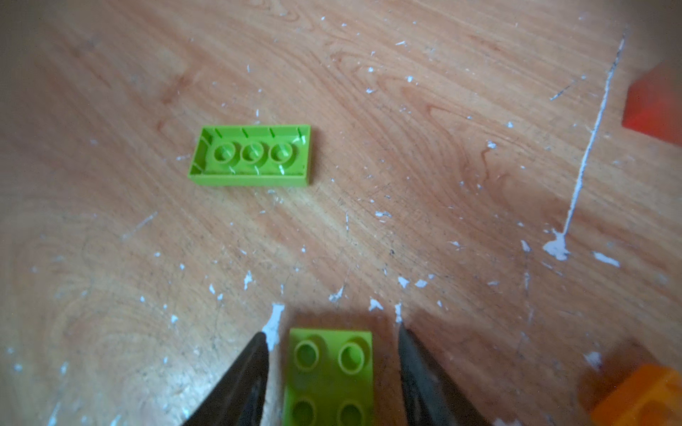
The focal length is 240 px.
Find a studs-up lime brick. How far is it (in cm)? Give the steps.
Position in the image: (328, 376)
Opposite edges: (284, 376), (373, 376)
Apparent span = 373 - 284 = 89 px
Actual span ≈ 3.2 cm
Depth = focal length · actual span / apparent span = 240 · 3.2 / 89 = 8.6 cm
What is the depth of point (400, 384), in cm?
10.0
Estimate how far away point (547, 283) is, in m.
0.111
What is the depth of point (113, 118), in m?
0.166
